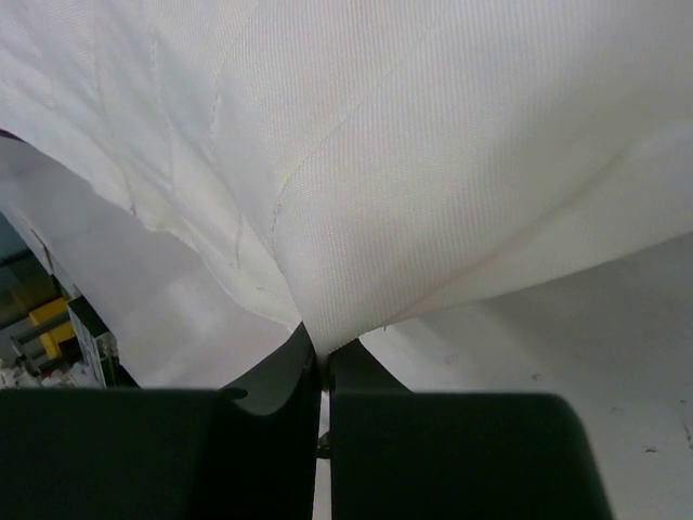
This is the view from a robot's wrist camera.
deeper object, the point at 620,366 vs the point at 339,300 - the point at 620,366
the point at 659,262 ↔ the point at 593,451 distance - 4.2 inches
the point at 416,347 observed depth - 9.9 inches
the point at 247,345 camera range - 15.5 inches
